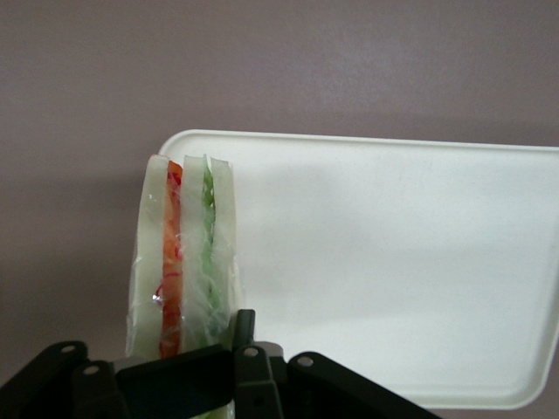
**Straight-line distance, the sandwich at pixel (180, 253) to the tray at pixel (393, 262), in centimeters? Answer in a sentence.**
That's roughly 22.0 cm.

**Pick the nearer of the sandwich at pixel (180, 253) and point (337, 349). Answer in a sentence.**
The sandwich at pixel (180, 253) is nearer.

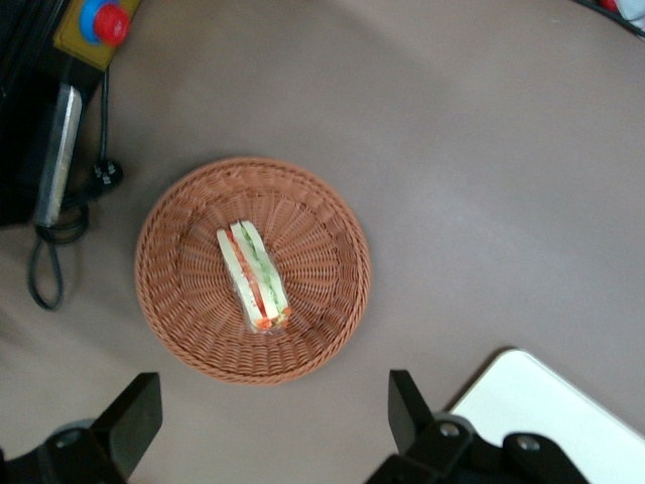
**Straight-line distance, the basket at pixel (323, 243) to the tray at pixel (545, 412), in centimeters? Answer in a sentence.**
That's roughly 42.9 cm.

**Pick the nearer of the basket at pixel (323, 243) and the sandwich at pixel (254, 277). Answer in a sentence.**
The sandwich is nearer.

